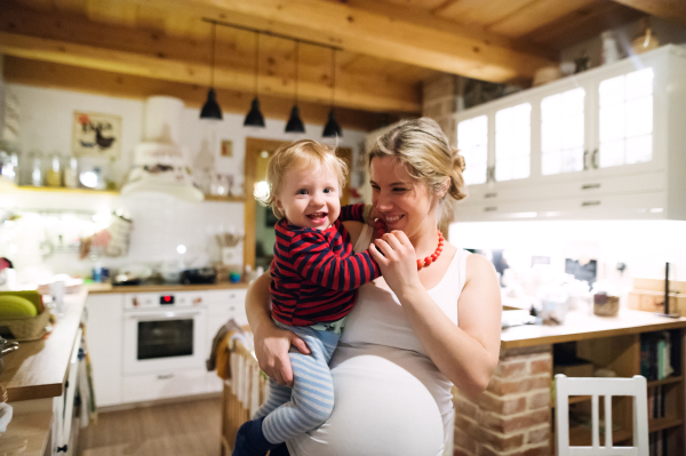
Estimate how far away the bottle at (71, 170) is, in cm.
391.2
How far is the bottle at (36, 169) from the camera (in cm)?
379.5
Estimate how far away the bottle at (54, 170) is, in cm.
386.1
